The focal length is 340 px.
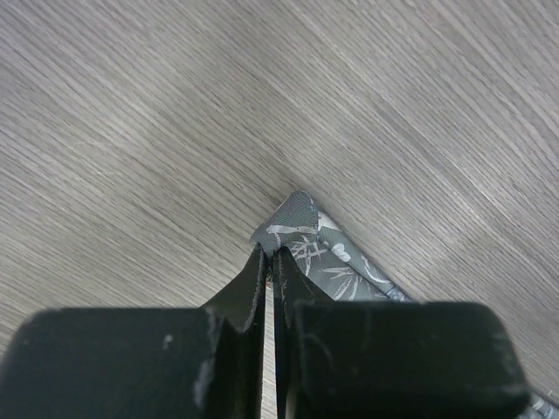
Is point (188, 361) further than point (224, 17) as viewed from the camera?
No

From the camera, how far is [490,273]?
19.2 cm

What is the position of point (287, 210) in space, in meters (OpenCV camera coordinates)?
(0.003, 0.000, 0.152)

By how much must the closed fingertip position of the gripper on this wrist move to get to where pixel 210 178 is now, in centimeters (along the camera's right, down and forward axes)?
(-3.0, -3.4, 1.4)

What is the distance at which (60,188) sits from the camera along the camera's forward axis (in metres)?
0.158

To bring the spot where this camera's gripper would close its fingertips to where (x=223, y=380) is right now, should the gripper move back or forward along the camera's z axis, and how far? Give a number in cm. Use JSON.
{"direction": "back", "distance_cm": 10.7}

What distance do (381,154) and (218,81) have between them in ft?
0.276

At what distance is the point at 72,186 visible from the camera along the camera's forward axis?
159 mm

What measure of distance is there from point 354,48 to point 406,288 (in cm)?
12.7

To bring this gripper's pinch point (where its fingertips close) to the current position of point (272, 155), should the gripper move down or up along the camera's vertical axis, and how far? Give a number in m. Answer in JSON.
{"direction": "up", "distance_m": 0.045}

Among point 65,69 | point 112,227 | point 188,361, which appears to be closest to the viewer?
point 188,361

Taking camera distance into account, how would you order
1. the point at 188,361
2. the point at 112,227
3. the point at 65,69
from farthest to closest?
the point at 112,227 → the point at 65,69 → the point at 188,361

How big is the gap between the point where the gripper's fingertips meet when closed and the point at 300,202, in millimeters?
27

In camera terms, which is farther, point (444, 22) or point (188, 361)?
point (444, 22)

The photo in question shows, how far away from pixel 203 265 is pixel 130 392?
0.149 m

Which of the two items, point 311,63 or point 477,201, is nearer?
point 311,63

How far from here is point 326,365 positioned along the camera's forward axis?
0.035m

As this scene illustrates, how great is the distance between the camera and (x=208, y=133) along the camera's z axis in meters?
0.158

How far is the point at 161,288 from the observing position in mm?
176

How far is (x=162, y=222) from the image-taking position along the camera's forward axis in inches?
6.58

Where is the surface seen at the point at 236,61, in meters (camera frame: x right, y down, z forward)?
(-0.020, -0.066, 0.151)

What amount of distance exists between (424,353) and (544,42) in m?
0.194

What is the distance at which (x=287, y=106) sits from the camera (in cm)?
15.8

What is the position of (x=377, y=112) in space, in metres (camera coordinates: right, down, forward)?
(0.046, -0.047, 0.163)

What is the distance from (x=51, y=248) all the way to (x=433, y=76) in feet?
0.661

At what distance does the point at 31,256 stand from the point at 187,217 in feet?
0.257

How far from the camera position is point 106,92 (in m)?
0.149
